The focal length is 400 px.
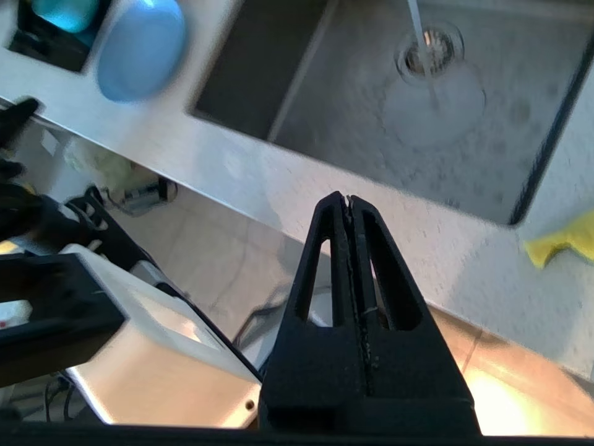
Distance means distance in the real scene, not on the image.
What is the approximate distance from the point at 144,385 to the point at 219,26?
1.744 feet

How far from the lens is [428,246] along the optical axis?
1.405 ft

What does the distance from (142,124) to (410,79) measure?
465 mm

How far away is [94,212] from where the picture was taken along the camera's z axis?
72.5 cm

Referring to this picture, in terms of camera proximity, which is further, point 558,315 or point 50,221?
point 50,221

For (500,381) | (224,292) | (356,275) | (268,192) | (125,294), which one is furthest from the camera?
(224,292)

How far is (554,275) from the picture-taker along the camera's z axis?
1.226 ft

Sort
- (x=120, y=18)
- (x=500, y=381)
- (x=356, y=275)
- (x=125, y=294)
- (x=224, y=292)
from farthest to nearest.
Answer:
(x=224, y=292)
(x=500, y=381)
(x=120, y=18)
(x=125, y=294)
(x=356, y=275)

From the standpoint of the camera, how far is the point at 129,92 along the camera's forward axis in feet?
2.230

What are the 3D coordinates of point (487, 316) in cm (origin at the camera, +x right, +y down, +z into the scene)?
(18.7, 9.2, 38.9)

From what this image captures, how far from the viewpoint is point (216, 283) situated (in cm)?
166.3

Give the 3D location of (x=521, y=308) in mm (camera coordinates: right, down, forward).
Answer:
(216, 82, 379)

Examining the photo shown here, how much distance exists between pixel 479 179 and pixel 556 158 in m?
0.228

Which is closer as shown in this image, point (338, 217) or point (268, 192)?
point (338, 217)

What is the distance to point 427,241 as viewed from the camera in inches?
16.90

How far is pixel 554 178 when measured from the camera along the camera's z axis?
391 mm

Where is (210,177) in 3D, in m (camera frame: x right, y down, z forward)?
(-0.126, -0.065, 0.585)

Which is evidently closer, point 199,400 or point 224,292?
point 199,400

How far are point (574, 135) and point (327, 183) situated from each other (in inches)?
10.43

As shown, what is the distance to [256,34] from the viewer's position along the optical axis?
0.673 meters

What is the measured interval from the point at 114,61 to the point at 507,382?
111.9cm

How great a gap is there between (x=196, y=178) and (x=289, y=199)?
161 millimetres

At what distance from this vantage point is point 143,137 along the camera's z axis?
662 mm
